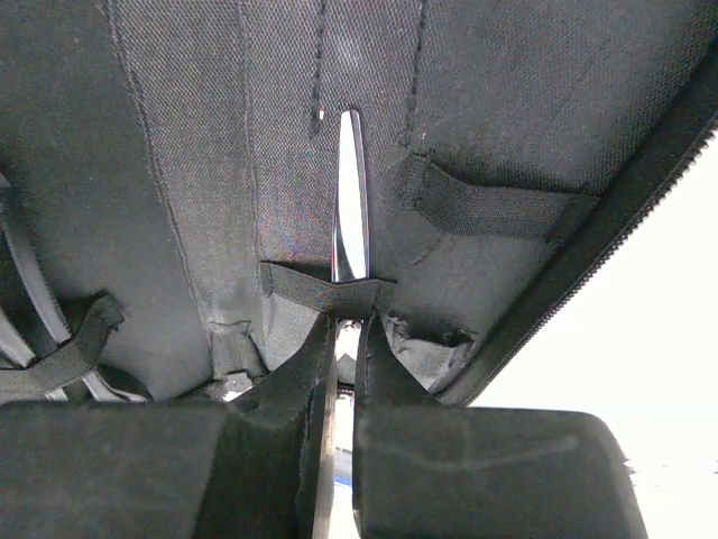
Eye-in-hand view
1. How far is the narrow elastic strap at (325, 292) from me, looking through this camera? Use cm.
13.6 cm
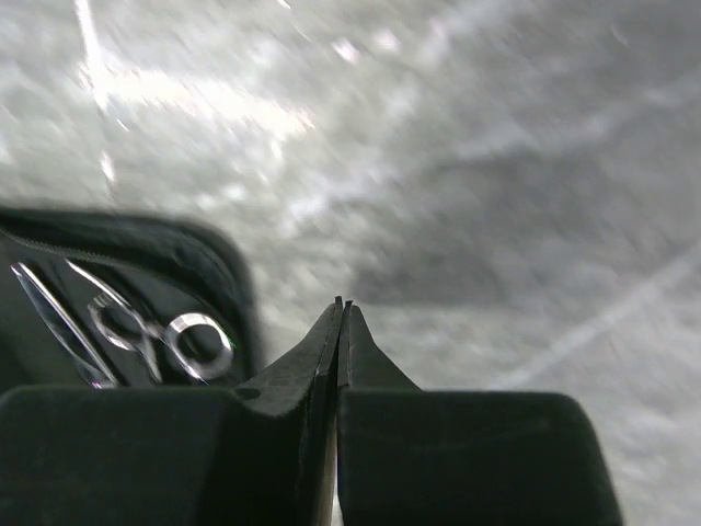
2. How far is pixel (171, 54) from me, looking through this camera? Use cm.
11.5 cm
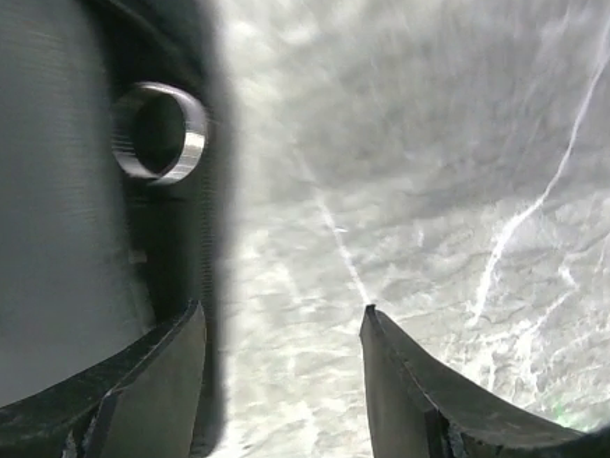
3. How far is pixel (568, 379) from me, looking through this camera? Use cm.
21.4 cm
